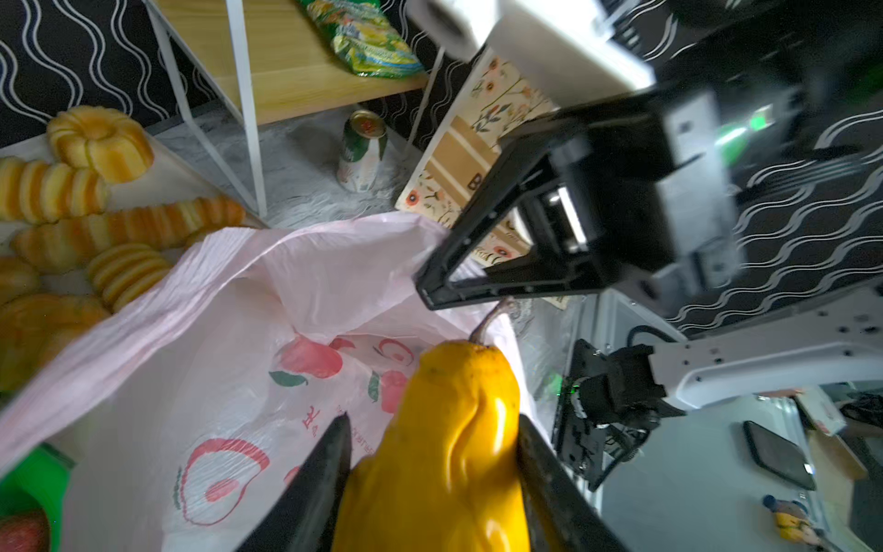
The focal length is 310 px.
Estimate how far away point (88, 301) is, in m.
0.29
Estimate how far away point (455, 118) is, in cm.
42.0
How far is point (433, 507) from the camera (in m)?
0.07
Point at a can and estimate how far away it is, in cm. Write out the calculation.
Location: (360, 152)
Edge pixels: (342, 148), (381, 154)
Span in pixels = √((381 − 342)² + (154 − 148)²) = 39 px
Actual span ≈ 5.8 cm
Depth = focal length × actual span ÷ span in pixels = 310 × 5.8 ÷ 39 = 46.1 cm
